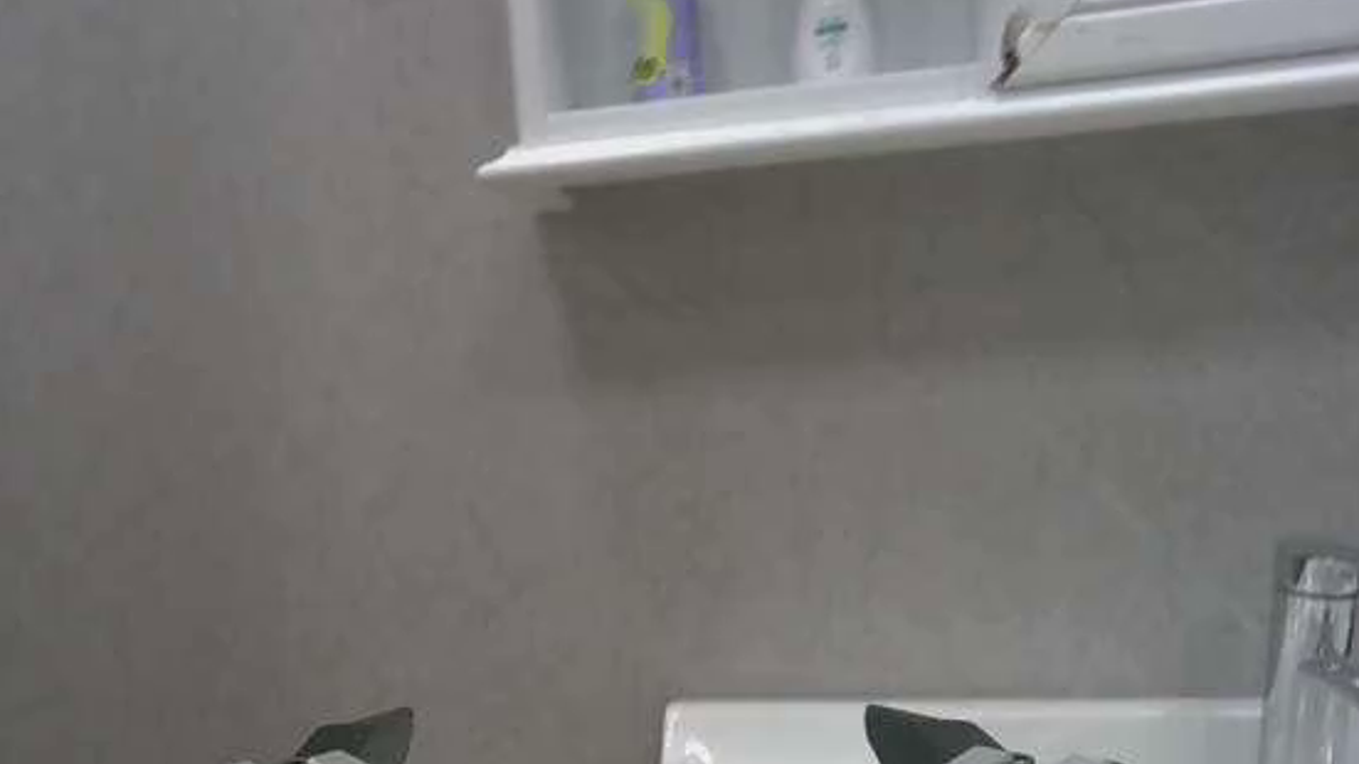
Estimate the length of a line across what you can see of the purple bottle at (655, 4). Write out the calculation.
Physical span ≈ 4.0 cm
Edge pixels: (632, 6), (696, 1)
Span in pixels = sqrt((696 - 632)^2 + (6 - 1)^2) = 64 px
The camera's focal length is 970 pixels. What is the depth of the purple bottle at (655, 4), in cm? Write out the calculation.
Depth = focal length * physical span / span in pixels = 970 * 4.0 / 64 = 60.6 cm
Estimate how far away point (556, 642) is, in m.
0.743
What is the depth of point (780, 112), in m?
0.553
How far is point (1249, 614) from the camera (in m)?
0.641
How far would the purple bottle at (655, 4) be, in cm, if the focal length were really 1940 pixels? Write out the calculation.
Depth = focal length * physical span / span in pixels = 1940 * 4.0 / 64 = 121.2 cm
